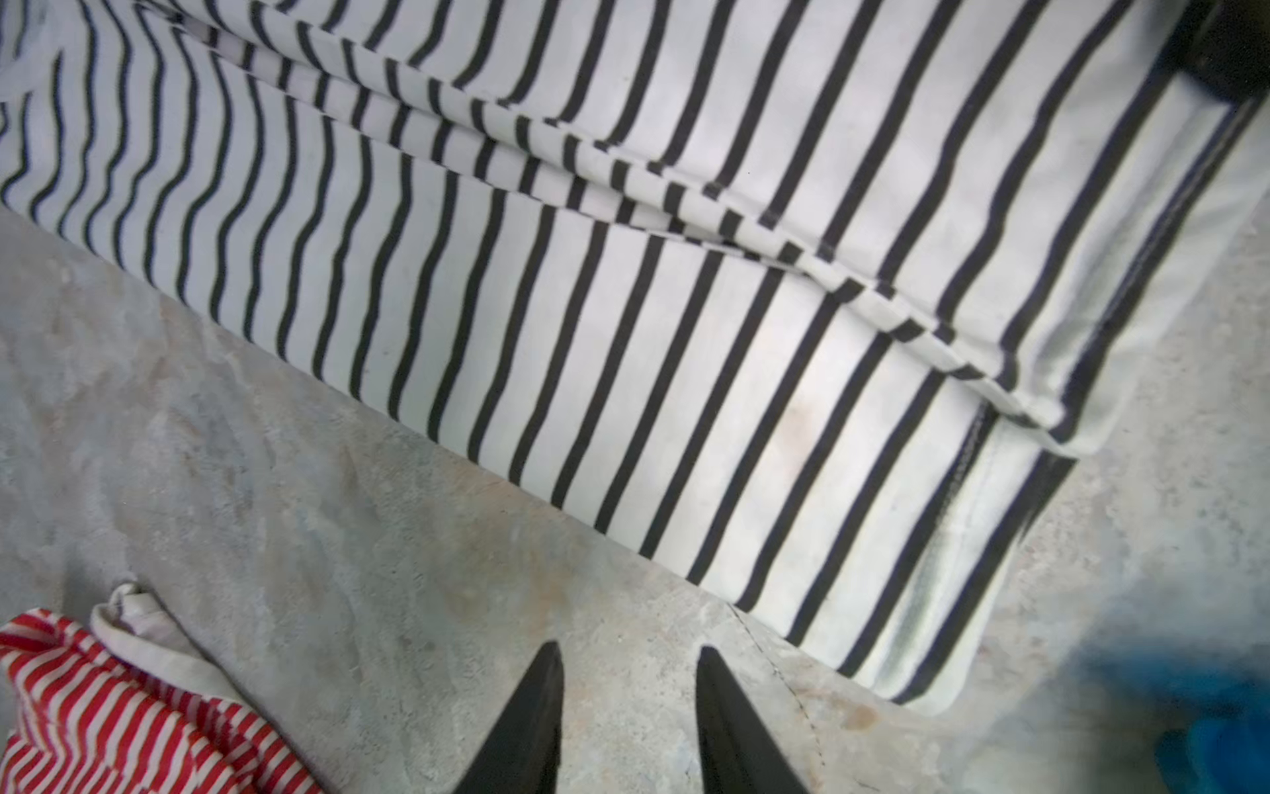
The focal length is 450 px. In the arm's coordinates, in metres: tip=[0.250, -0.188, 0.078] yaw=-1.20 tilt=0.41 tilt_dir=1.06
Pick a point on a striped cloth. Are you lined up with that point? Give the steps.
Striped cloth: at (764, 268)
Spot straight below the gripper: (675, 526)
Offset right in the image ≈ 0.027 m
Offset up in the image ≈ 0.084 m
Image right, in the arm's axes = (cos(yaw), sin(yaw)) = (cos(-1.20), sin(-1.20)) = (0.362, -0.932)
Image up, in the arm's axes = (-sin(yaw), cos(yaw)) = (0.932, 0.362)
Move = offset right × image right + offset up × image up = 0.027 × (0.362, -0.932) + 0.084 × (0.932, 0.362) = (0.088, 0.005) m
Goal = tip + move = (0.250, -0.188) + (0.088, 0.005) = (0.338, -0.183) m
Distance to move = √(0.088² + 0.005²) = 0.088 m
Lined up (within 0.02 m)? 0.088 ≥ 0.02, so no
